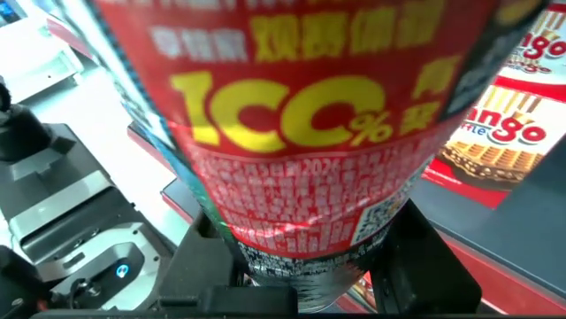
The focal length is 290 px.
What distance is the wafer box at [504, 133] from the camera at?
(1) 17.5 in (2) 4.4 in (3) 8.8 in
3
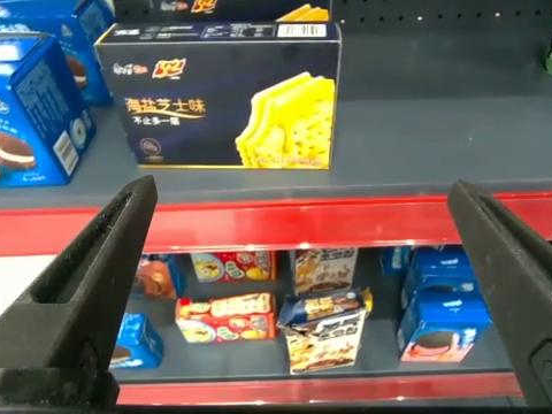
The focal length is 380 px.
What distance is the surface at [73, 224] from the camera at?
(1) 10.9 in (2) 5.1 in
1
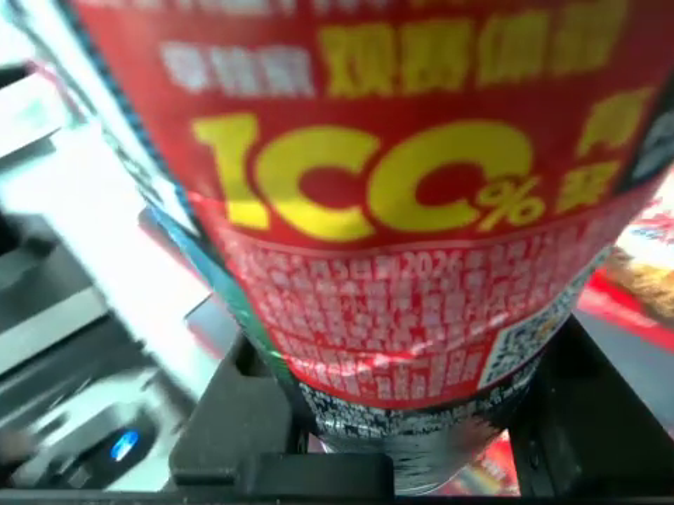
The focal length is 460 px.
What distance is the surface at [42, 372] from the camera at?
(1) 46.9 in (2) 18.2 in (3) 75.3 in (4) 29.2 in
2
